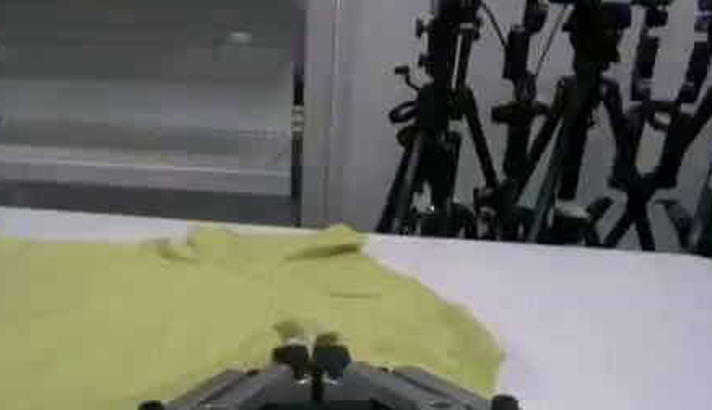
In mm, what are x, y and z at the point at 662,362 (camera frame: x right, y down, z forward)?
(174, 90, 320)

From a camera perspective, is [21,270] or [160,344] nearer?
[160,344]

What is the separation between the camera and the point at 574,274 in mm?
432

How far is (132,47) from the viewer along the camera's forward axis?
1.265 m

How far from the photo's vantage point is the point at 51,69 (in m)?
1.282

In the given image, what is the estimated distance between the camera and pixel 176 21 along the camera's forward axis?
124.7 cm

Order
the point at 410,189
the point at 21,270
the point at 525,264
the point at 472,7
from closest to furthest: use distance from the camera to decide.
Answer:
1. the point at 21,270
2. the point at 525,264
3. the point at 472,7
4. the point at 410,189

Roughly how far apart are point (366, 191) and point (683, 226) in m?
0.703

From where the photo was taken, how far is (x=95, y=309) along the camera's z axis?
1.058 feet

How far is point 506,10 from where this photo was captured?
138.7 centimetres

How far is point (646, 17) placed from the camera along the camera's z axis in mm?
1093

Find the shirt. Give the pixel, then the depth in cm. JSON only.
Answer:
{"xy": [15, 322], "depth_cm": 30.0}

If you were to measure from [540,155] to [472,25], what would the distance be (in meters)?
0.318

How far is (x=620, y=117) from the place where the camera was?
3.548 ft

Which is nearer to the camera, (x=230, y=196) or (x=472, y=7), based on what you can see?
(x=472, y=7)

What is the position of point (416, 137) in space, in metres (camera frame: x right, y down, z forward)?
(0.106, -0.119, 0.997)

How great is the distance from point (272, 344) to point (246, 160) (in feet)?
2.607

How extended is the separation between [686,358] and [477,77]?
3.772ft
